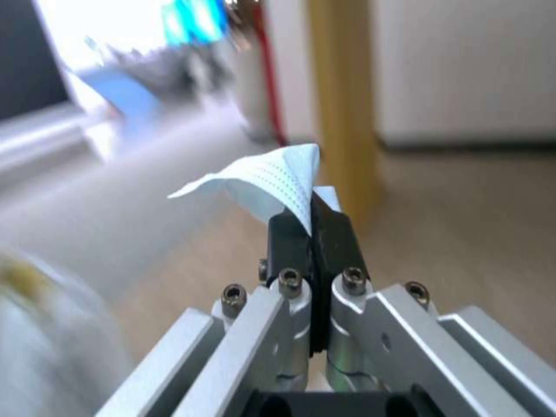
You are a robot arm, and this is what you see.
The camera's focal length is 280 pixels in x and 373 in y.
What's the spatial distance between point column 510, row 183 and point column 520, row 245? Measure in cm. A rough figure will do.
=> My estimate is 27 centimetres.
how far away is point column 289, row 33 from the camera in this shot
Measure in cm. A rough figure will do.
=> That's 128 centimetres.
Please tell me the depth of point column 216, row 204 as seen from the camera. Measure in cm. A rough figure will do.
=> 128 centimetres or so.
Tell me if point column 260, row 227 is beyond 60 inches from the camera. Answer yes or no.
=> No.
